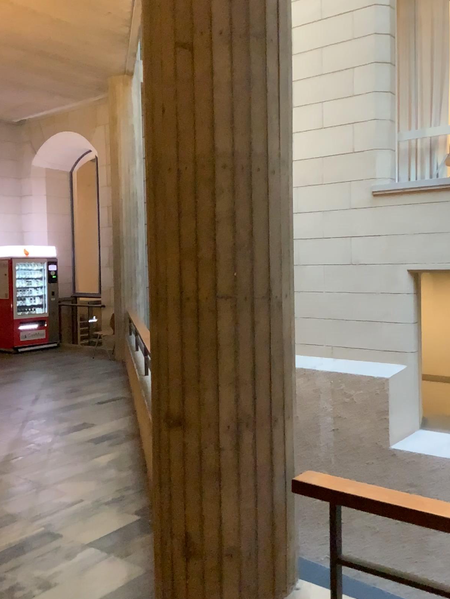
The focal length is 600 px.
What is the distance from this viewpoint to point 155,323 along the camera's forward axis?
2.12 metres

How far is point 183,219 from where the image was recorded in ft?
6.60

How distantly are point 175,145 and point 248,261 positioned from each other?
46cm

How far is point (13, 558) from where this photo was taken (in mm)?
3444

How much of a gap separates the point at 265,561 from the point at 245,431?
0.48m

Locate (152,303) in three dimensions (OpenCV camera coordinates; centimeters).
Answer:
(-26, 2, 214)

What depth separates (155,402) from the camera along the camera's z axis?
2122 mm

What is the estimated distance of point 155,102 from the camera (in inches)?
80.1

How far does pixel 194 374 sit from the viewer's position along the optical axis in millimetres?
2030

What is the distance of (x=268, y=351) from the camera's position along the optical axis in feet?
6.74

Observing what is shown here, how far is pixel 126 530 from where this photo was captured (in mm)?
3772

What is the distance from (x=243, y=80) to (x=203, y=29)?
207 mm

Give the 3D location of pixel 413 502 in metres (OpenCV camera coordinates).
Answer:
(0.56, 0.60, 1.80)

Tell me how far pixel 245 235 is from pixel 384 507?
948 millimetres

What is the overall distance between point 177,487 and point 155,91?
136cm

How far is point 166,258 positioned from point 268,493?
885 mm

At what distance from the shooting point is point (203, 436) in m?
2.03

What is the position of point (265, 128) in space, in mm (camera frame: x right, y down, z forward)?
(136, -573, 1991)
